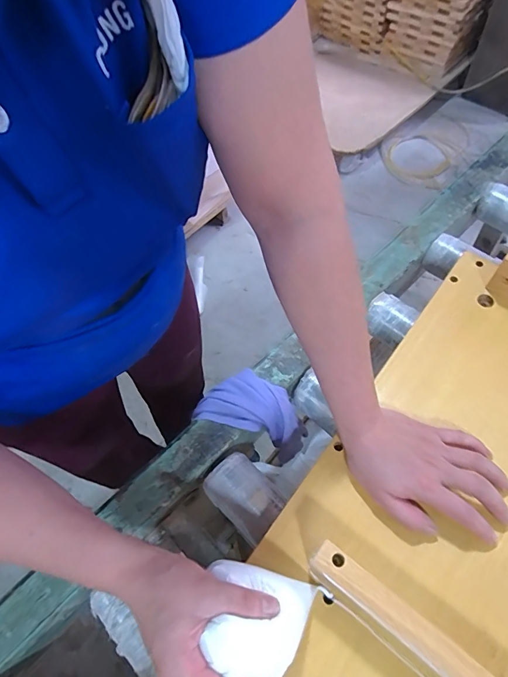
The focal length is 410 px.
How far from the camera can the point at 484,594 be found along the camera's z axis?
35.4 centimetres

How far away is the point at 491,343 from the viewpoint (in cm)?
48.0

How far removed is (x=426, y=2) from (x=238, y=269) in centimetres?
124.9

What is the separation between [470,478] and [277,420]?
0.206 m

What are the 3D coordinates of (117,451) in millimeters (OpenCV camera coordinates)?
(-223, 185, 669)

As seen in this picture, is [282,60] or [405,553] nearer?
[282,60]

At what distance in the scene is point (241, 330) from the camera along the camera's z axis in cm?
138.8

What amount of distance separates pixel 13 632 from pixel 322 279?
433mm

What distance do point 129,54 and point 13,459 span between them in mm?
316

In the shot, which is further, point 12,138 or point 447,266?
point 447,266

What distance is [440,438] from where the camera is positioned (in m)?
0.398

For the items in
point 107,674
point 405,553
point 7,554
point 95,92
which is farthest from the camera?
point 107,674

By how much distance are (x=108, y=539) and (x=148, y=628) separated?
7.0 centimetres

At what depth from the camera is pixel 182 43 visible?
0.197 m

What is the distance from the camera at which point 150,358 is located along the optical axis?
69.7 centimetres

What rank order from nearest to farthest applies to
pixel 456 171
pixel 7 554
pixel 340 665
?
pixel 7 554
pixel 340 665
pixel 456 171

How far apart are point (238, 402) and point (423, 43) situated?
1913 mm

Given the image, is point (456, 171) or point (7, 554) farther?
point (456, 171)

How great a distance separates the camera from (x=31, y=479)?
337mm

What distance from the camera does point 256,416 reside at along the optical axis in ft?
1.551

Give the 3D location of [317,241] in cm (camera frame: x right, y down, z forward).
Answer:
(4.5, -6.9, 29.0)

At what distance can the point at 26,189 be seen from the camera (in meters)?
0.201

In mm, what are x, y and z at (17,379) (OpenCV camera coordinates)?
(-215, 38, 372)
